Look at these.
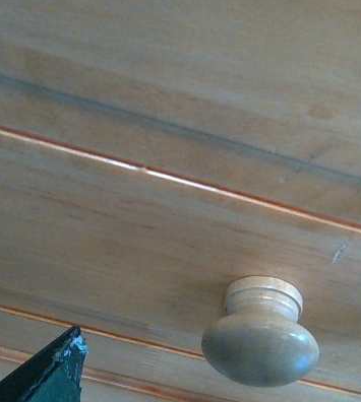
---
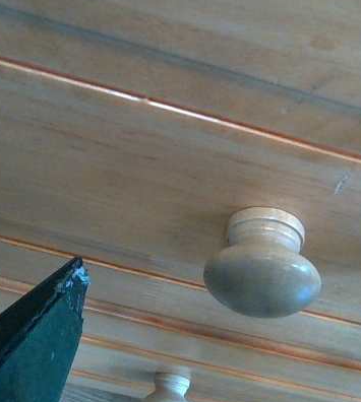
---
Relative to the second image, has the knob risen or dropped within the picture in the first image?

dropped

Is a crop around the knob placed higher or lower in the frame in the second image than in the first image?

higher

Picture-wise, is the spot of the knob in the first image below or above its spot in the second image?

below

